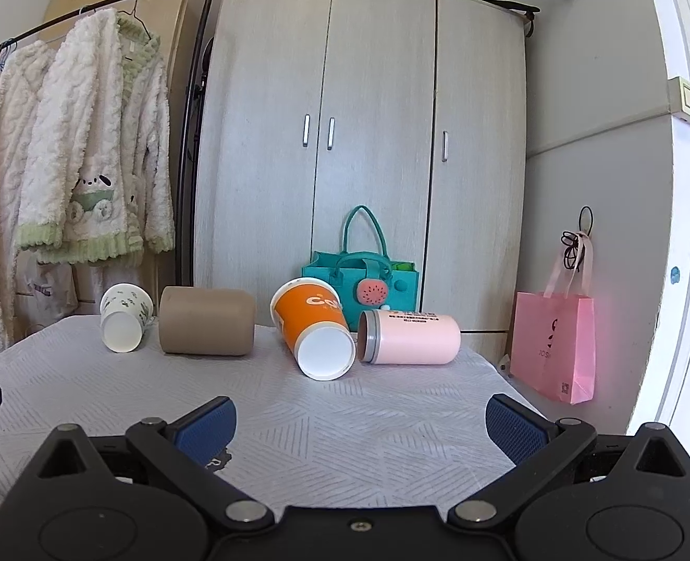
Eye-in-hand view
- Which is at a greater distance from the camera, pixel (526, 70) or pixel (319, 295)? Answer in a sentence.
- Pixel (526, 70) is further away.
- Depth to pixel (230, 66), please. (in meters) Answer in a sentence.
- I'd say 1.002 meters.
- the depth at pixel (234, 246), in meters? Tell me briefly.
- Close to 1.097 meters.
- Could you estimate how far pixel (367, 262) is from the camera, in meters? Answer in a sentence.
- That's 0.980 meters.
